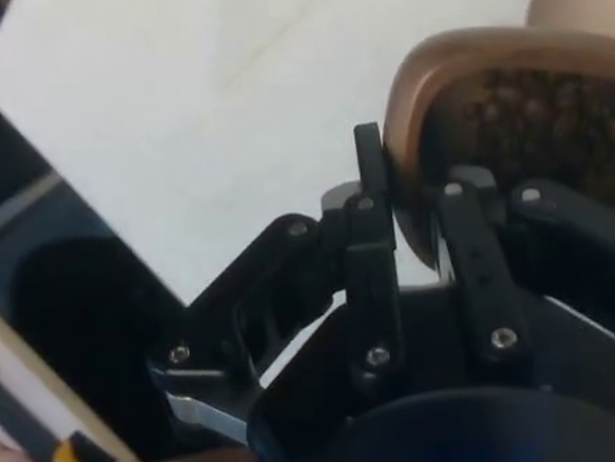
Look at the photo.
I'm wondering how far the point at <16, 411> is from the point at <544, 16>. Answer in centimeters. 122.4 cm
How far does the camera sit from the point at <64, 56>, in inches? 23.4 in
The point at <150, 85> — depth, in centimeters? 56.1 cm
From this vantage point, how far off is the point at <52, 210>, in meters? 1.557 m
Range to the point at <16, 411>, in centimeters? 135.0 cm
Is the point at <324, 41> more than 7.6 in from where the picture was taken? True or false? true
